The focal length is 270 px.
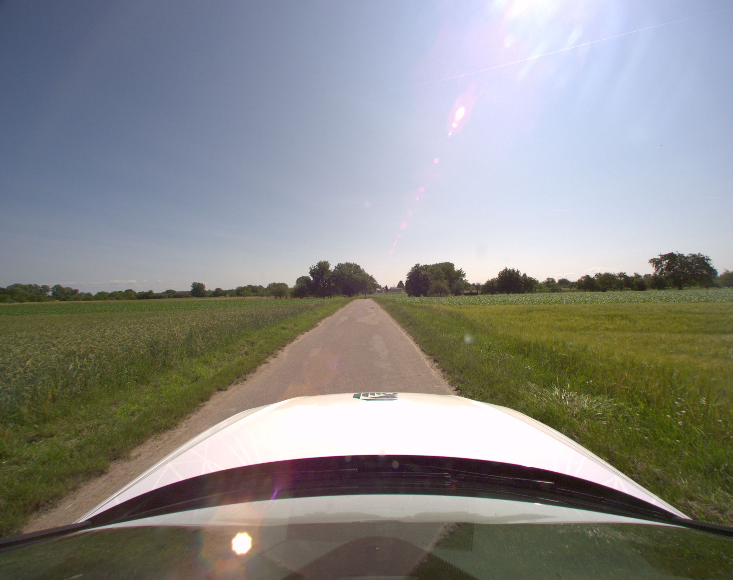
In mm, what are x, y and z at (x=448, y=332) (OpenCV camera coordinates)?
(2435, 1360, 8641)

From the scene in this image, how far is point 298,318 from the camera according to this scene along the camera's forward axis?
15.1 m

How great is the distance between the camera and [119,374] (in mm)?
4475

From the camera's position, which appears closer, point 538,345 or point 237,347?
point 538,345

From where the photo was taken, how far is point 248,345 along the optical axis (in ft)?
26.1

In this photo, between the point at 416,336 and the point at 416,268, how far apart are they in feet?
237

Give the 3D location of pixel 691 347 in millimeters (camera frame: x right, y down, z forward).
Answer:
(7184, 1309, 6161)

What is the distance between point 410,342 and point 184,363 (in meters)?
5.54

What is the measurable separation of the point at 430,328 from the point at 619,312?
1152 centimetres

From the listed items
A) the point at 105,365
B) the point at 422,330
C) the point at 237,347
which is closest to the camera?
the point at 105,365

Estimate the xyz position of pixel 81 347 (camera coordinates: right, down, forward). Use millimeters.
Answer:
(-6662, 1331, 6297)

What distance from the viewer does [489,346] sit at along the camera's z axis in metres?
6.04

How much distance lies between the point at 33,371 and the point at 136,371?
1.18 meters

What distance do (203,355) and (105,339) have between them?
2.75m

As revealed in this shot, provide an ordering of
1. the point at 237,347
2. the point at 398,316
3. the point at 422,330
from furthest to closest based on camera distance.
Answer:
the point at 398,316 > the point at 422,330 > the point at 237,347

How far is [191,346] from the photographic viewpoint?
680 cm

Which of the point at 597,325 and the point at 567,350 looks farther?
the point at 597,325

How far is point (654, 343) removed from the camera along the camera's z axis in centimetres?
715

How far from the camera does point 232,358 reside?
649 centimetres

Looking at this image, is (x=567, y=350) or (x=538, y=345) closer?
(x=567, y=350)

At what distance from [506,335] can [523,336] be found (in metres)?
0.54

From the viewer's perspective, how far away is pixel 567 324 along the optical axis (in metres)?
11.1

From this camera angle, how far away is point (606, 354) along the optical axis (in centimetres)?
453
